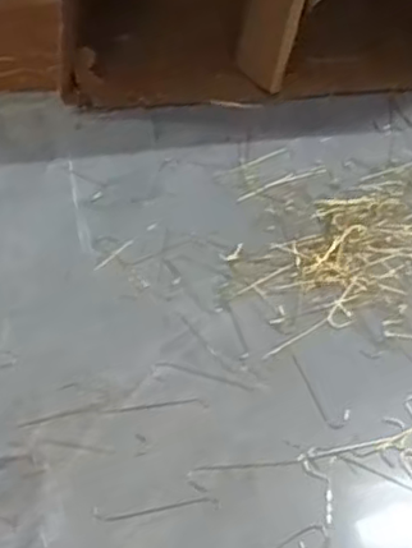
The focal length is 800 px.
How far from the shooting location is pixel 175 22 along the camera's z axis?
78.0 cm

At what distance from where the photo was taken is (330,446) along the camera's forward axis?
0.43 meters

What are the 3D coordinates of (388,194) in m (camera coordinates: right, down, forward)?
(0.136, -0.059, 0.593)

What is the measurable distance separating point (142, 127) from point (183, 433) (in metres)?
0.30

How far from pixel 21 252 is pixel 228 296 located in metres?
0.15

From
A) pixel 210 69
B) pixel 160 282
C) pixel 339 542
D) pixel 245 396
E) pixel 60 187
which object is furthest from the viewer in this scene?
pixel 210 69

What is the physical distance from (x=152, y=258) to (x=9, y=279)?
9.5 cm

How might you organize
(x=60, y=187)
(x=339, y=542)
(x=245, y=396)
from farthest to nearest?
1. (x=60, y=187)
2. (x=245, y=396)
3. (x=339, y=542)

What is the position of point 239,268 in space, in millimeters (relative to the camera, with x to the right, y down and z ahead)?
(23, -3, 531)

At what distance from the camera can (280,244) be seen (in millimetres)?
546

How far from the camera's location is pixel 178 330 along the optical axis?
49.4cm

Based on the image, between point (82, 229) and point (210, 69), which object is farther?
point (210, 69)

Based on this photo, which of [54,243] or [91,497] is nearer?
[91,497]

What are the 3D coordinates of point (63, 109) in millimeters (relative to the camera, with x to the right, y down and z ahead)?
(-120, -139, 668)

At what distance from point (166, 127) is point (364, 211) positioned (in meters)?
0.18

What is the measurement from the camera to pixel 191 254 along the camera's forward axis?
1.772 ft

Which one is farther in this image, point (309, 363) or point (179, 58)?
point (179, 58)

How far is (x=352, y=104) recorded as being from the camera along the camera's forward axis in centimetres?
69.9

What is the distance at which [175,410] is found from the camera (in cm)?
44.9

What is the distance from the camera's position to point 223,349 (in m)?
0.48

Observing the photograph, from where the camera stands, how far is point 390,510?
406 millimetres

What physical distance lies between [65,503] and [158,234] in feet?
0.70

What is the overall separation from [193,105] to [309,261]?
0.730ft
